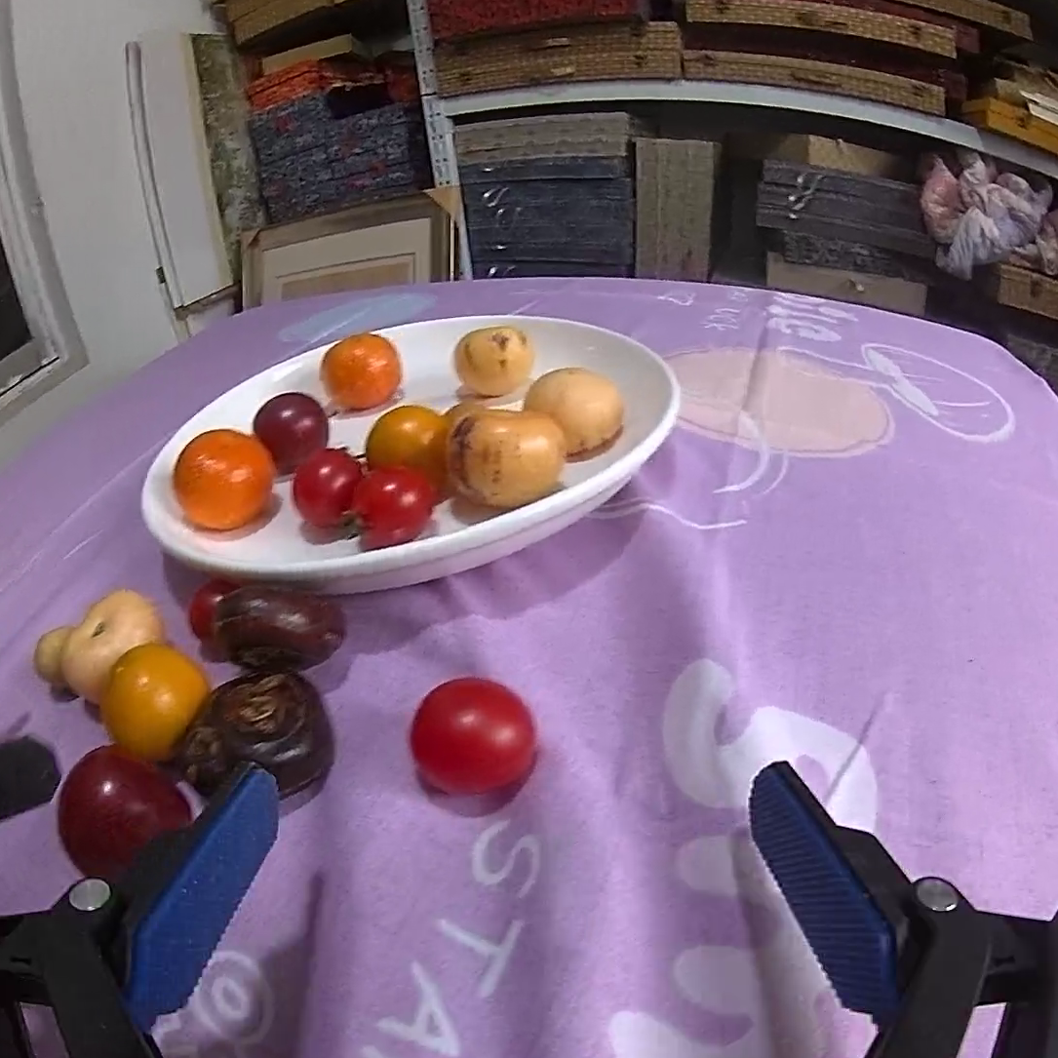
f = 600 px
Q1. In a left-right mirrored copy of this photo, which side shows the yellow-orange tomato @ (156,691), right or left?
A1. right

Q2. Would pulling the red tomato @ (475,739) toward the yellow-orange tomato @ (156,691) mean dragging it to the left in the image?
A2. yes

